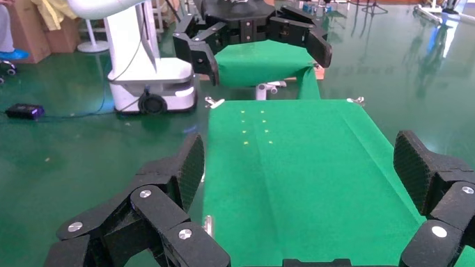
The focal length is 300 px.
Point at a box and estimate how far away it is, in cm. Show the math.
Pixel: (64, 39)
Opposite edges: (61, 22), (64, 53)
Size in the image = √((64 − 61)² + (53 − 22)²) = 31 px
Real size ≈ 29.4 cm
Depth = focal length × real size ÷ size in the image = 300 × 29.4 ÷ 31 = 284.5 cm
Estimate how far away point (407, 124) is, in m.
2.187
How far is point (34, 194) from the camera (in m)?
1.480
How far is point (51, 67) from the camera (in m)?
2.757
